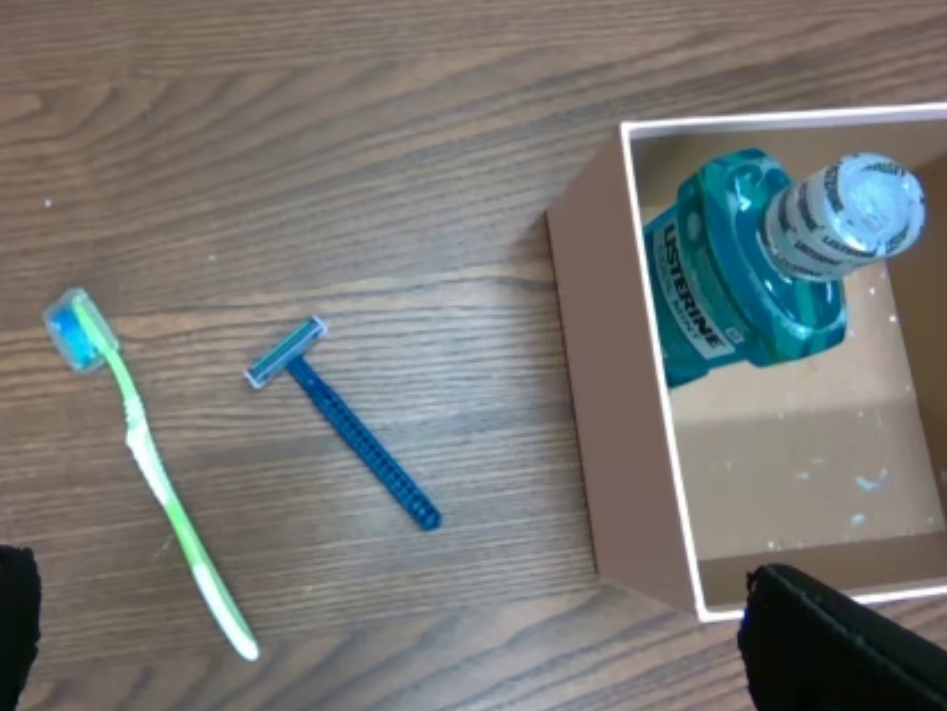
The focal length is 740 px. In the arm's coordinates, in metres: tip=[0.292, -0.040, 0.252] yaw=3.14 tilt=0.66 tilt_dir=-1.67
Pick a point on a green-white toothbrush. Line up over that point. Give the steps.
Green-white toothbrush: pixel (78, 327)
Where the gripper would land: (339, 509)
Error right in the image ≈ -0.126 m
Error up in the image ≈ 0.083 m
Image right, in the arm's axes = (cos(yaw), sin(yaw)) = (cos(3.14), sin(3.14)) = (-1.000, 0.002)
Image up, in the arm's axes = (-sin(yaw), cos(yaw)) = (-0.002, -1.000)
Move = error right × image right + error up × image up = -0.126 × (-1.000, 0.002) + 0.083 × (-0.002, -1.000) = (0.126, -0.083) m
New position = tip + move = (0.292, -0.040) + (0.126, -0.083) = (0.418, -0.123) m
Length of the move = √(0.126² + (-0.083)²) = 0.151 m
Lined up already (within 0.02 m)? 0.151 ≥ 0.02, so no
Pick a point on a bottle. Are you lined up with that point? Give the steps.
Bottle: pixel (756, 242)
Where the gripper would land: (339, 509)
Error right in the image ≈ 0.133 m
Error up in the image ≈ 0.091 m
Image right, in the arm's axes = (cos(yaw), sin(yaw)) = (cos(3.14), sin(3.14)) = (-1.000, 0.002)
Image up, in the arm's axes = (-sin(yaw), cos(yaw)) = (-0.002, -1.000)
Move = error right × image right + error up × image up = 0.133 × (-1.000, 0.002) + 0.091 × (-0.002, -1.000) = (-0.133, -0.091) m
New position = tip + move = (0.292, -0.040) + (-0.133, -0.091) = (0.159, -0.131) m
Length of the move = √((-0.133)² + (-0.091)²) = 0.161 m
Lined up (within 0.02 m)? 0.161 ≥ 0.02, so no
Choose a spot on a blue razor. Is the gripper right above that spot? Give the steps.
Blue razor: pixel (285, 358)
Where the gripper would land: (339, 509)
Error right in the image ≈ -0.027 m
Error up in the image ≈ 0.068 m
Image right, in the arm's axes = (cos(yaw), sin(yaw)) = (cos(3.14), sin(3.14)) = (-1.000, 0.002)
Image up, in the arm's axes = (-sin(yaw), cos(yaw)) = (-0.002, -1.000)
Move = error right × image right + error up × image up = -0.027 × (-1.000, 0.002) + 0.068 × (-0.002, -1.000) = (0.027, -0.068) m
New position = tip + move = (0.292, -0.040) + (0.027, -0.068) = (0.319, -0.108) m
Length of the move = √(0.027² + (-0.068)²) = 0.073 m
Lined up (within 0.02 m)? 0.073 ≥ 0.02, so no
